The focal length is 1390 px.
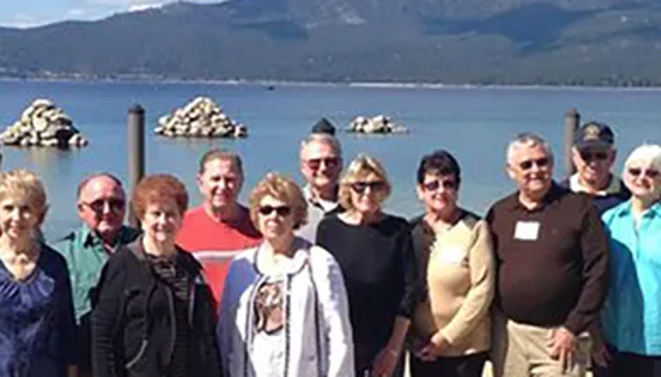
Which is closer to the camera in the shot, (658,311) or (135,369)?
(135,369)

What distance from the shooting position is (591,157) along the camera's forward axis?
673 cm

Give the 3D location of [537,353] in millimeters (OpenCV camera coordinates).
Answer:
(915, 736, 6214)

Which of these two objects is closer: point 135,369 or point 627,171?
point 135,369

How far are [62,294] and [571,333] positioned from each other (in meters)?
2.28

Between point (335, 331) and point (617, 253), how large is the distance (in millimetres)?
1497

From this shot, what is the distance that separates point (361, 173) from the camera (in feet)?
19.5

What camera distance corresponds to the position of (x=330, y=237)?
238 inches

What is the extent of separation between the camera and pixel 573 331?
6126mm

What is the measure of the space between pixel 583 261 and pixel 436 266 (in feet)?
2.10

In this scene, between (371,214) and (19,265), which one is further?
(371,214)

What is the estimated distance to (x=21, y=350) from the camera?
5.07 metres

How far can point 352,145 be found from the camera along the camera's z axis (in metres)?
75.4

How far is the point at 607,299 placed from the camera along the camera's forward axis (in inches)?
252

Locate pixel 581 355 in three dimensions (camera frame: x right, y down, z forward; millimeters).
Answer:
(1113, 745, 6233)

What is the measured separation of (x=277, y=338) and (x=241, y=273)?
0.30 m

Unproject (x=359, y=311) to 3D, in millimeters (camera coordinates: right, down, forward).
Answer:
(124, 529, 5979)

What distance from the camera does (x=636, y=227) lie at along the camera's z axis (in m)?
6.38

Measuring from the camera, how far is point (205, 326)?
18.0 ft

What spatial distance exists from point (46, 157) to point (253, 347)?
178ft

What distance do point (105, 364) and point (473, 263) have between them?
177cm
